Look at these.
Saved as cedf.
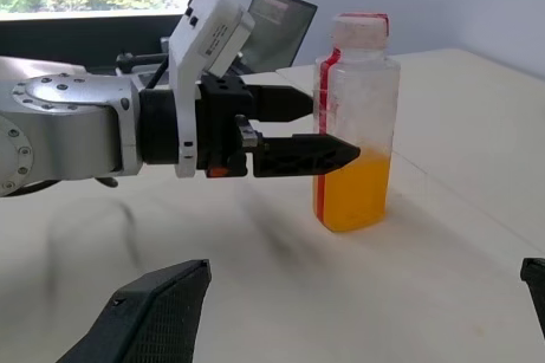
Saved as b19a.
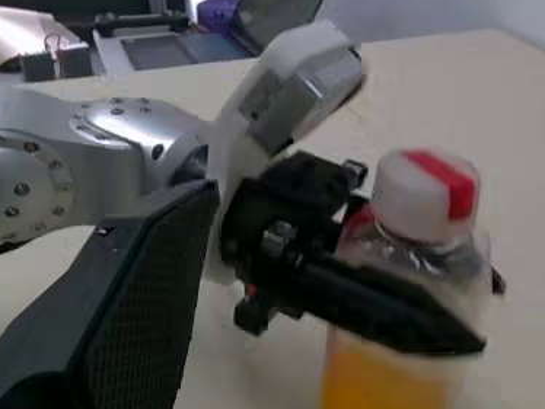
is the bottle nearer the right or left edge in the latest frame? Right
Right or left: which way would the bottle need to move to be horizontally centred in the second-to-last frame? Left
